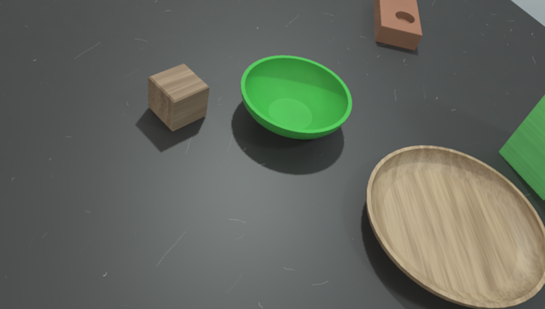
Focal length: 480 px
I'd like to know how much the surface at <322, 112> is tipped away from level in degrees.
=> 31
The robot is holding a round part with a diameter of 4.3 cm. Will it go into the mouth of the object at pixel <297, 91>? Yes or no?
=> Yes.
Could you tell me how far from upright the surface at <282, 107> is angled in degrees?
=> 90
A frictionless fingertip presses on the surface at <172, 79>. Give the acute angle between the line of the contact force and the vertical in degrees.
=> 0
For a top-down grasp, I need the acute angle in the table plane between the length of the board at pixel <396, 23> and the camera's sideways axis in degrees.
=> 83
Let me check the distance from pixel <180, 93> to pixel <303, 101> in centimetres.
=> 11.7
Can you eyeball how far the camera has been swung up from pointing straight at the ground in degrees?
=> 43
